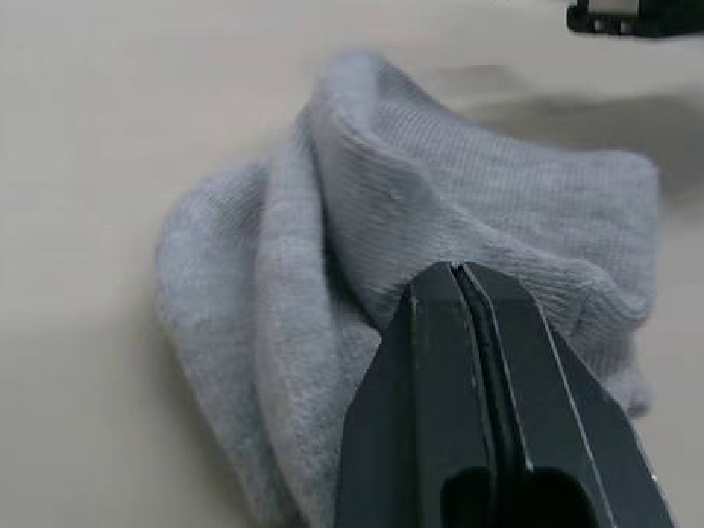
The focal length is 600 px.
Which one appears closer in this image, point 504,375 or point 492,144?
point 504,375

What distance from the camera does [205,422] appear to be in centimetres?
8.8

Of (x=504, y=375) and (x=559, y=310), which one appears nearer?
(x=504, y=375)

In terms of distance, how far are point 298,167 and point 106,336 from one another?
1.68 inches

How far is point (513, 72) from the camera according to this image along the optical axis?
0.650 ft

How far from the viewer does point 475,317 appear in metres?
0.074

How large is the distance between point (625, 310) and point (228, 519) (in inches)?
2.77

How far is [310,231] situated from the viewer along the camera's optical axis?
10.0cm

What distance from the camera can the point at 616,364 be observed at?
0.329ft

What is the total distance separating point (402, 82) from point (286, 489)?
0.100 meters

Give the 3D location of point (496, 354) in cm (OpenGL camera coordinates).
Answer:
(1.6, -1.0, -6.8)

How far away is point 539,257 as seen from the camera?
0.101 metres

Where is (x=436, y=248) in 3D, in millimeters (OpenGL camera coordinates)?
(14, 3, -100)

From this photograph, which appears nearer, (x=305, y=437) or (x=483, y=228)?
(x=305, y=437)

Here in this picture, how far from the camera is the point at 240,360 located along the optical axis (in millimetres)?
88

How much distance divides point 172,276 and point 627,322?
75 millimetres

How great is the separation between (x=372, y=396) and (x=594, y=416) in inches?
0.94

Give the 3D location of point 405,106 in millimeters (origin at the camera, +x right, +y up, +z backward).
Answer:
(13, 37, -140)

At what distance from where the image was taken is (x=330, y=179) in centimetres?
10.6

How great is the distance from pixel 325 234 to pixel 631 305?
5.5 cm

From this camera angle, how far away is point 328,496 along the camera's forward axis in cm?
7.4
